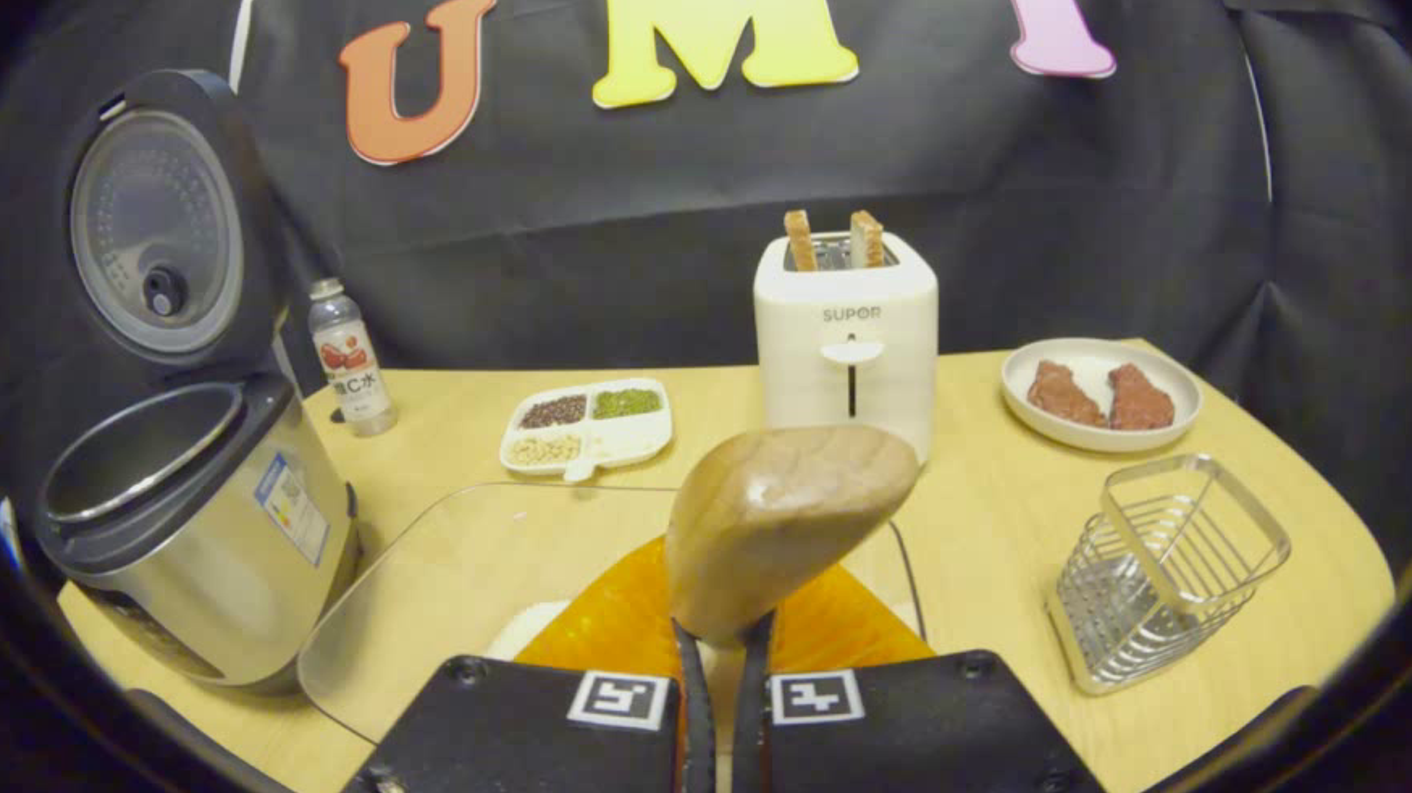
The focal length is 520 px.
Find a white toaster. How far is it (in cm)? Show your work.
Position in the image: (847, 320)
Endpoints: (758, 347), (936, 347)
Size in pixels = 936 - 758 = 178 px
Physical size ≈ 11.8 cm
Depth = focal length * physical size / size in pixels = 520 * 11.8 / 178 = 34.5 cm
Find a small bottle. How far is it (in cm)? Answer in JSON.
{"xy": [344, 348], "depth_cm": 44.7}
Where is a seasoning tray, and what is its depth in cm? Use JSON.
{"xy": [582, 444], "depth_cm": 43.6}
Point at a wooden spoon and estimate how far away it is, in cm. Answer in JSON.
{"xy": [790, 493], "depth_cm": 6.9}
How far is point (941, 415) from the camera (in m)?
0.446
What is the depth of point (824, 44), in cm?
57.5
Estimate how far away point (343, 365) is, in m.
0.450
